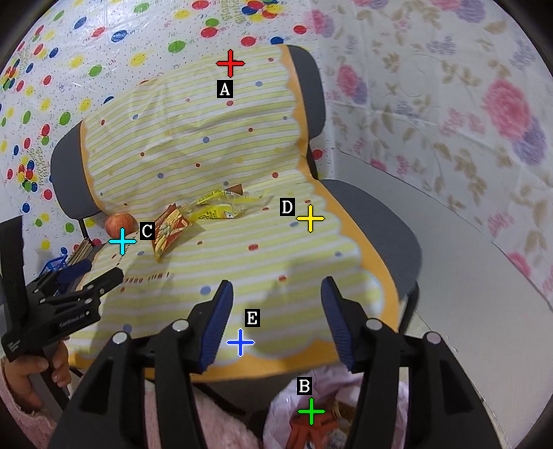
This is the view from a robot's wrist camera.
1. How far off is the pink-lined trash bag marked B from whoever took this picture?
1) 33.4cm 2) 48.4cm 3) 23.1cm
1
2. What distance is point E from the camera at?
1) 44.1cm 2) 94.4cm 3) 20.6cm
3
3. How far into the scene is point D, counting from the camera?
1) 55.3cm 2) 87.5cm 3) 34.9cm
3
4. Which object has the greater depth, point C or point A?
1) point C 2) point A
1
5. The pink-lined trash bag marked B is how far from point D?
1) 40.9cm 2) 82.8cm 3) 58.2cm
1
